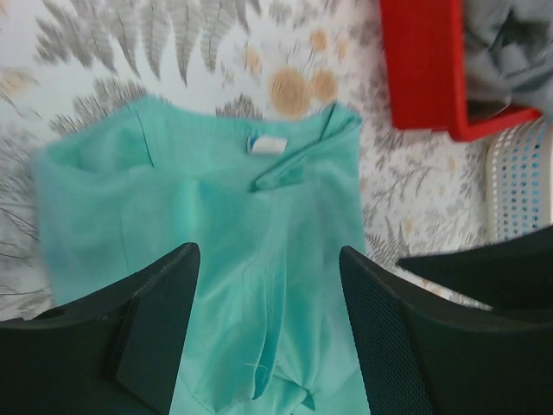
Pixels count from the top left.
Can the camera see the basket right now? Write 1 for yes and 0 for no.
1

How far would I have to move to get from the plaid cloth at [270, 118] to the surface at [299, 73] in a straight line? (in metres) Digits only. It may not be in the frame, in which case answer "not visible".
not visible

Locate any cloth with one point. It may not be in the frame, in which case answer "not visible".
[260, 199]

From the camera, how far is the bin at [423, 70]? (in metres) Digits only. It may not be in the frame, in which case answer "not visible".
0.303

